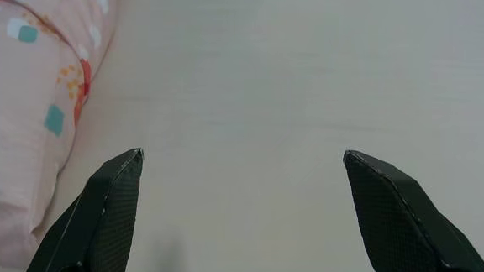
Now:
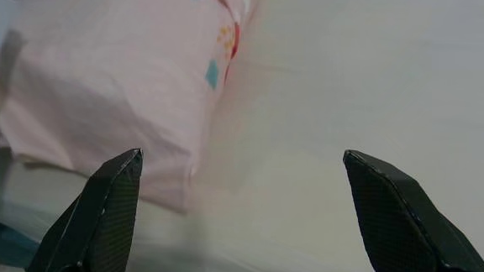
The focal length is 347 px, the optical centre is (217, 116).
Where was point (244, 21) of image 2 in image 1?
[97, 55]
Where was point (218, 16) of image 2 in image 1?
[58, 57]
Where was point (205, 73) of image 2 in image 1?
[43, 120]
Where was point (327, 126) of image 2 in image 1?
[182, 147]
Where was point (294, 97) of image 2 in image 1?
[150, 124]
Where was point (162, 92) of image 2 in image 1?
out of view
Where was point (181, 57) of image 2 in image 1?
[12, 108]
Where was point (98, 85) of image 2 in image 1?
out of view
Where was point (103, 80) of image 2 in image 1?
out of view
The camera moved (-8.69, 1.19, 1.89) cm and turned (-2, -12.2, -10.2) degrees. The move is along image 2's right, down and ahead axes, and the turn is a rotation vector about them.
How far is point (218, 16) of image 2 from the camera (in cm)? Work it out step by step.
In image 1: (58, 57)
Lens distortion: small
With the camera's turn undone = (58, 57) rotated by (2, 12.2, 10.2) degrees = (152, 29)
Shift in x = 152 - 218 = -66 px
Pixels from centre = 152 - 217 = -65 px
Depth = (focal length * move right - pixels from centre * move ahead) / shift = (347 * (-8.69) - (-65) * 1.89) / (-66) = (-3015.43 - (-122.85)) / (-66) = -2892.58 / (-66) = 43.8 cm
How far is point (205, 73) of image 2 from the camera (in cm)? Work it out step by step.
In image 1: (43, 120)
Lens distortion: small
With the camera's turn undone = (43, 120) rotated by (2, 12.2, 10.2) degrees = (130, 86)
Shift in x = 130 - 205 = -75 px
Pixels from centre = 130 - 217 = -87 px
Depth = (focal length * move right - pixels from centre * move ahead) / shift = (347 * (-8.69) - (-87) * 1.89) / (-75) = (-3015.43 - (-164.43)) / (-75) = -2851 / (-75) = 38.0 cm
